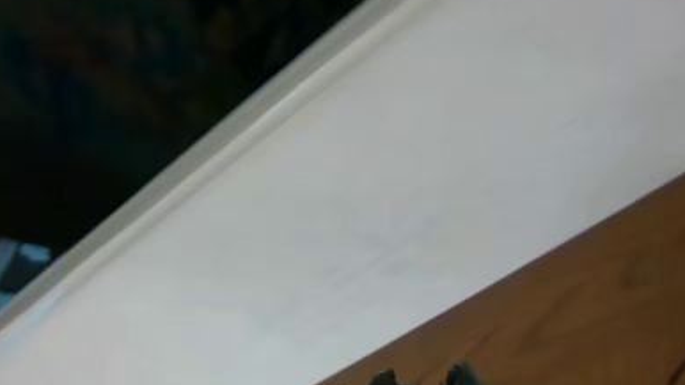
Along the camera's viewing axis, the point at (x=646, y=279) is 596 millimeters out.
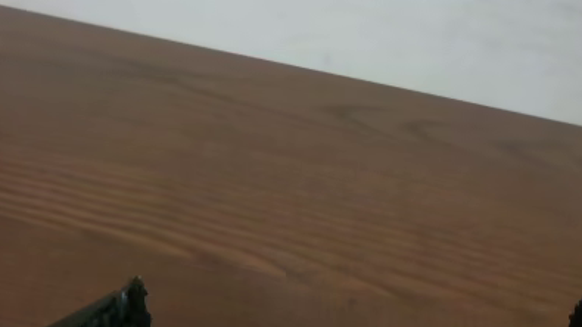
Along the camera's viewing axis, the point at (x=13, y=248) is 324 millimeters out.
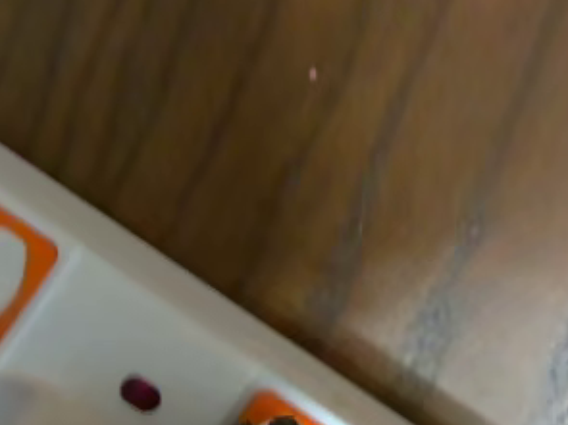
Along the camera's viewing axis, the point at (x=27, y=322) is 99 millimeters out.
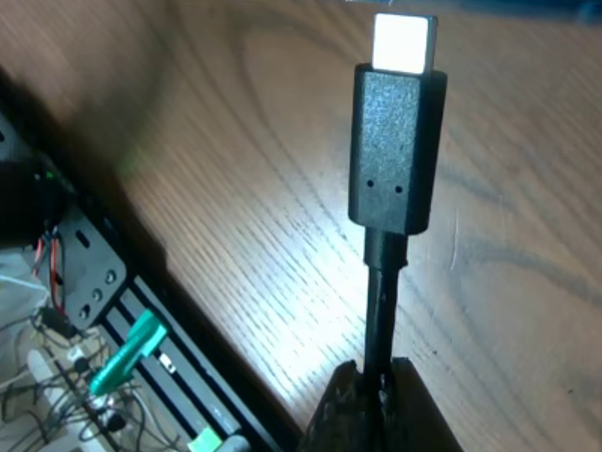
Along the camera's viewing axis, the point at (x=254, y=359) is 343 millimeters out.
